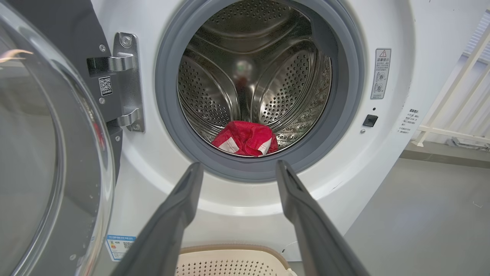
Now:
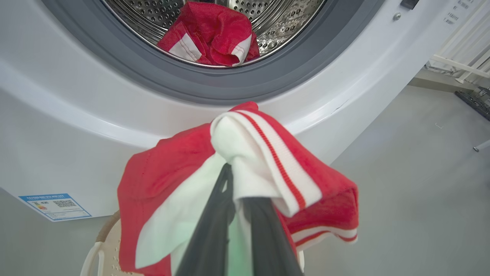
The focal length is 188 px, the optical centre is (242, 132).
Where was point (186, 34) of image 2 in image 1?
[230, 137]
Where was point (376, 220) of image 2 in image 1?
out of view
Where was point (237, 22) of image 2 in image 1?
[263, 130]
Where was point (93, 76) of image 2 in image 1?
[182, 164]
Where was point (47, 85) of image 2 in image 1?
[158, 167]
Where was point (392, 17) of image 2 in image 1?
[359, 131]
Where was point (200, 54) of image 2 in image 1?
[238, 148]
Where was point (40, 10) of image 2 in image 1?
[169, 135]
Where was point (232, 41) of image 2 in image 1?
[259, 141]
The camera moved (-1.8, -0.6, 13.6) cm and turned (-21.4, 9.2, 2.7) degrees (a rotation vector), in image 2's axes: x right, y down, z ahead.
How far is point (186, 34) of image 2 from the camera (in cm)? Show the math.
In image 1: (230, 137)
Lens distortion: small
With the camera's turn undone = (230, 137) rotated by (21.4, -9.2, -2.7) degrees = (195, 65)
Disparity in y = 65 - 34 = 31 px
Pixels from centre = 65 - 132 = -67 px
Depth = (focal length * move down - pixels from centre * move ahead) / disparity = (188 * (-0.6) - (-67) * 13.6) / 31 = (-112.8 - (-911.2)) / 31 = 798.4 / 31 = 25.8 cm
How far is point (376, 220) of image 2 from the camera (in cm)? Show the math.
In image 1: out of view, so can't triangulate
Depth by eye ~ 50.6 cm
